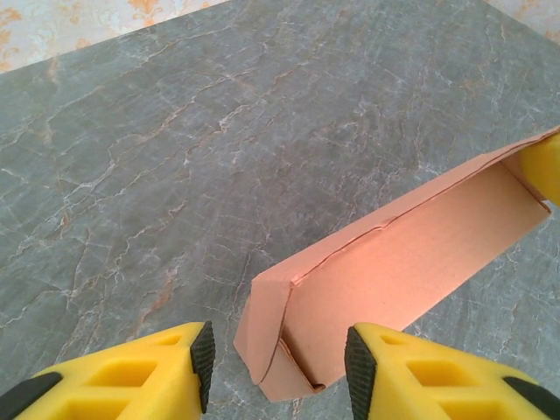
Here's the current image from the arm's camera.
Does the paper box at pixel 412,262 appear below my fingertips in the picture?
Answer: no
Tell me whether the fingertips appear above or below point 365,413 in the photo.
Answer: above
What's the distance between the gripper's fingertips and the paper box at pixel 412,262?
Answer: 7.1 centimeters
